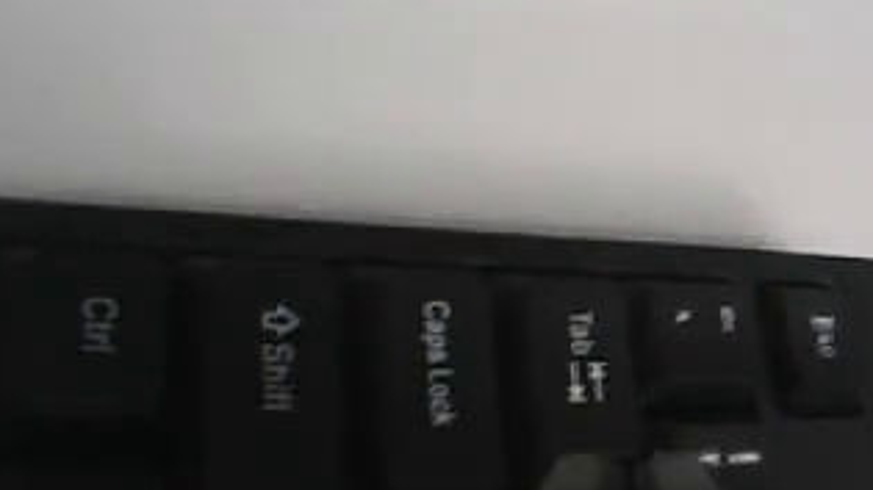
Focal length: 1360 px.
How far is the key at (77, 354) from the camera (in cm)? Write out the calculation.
Physical span ≈ 1.8 cm
Endpoints: (77, 253), (77, 419)
Span in the image = 419 − 253 = 166 px
Depth = focal length × physical span ÷ span in the image = 1360 × 1.8 ÷ 166 = 14.7 cm
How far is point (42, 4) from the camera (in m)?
0.175
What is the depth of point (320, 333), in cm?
15.6
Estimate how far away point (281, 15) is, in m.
0.192
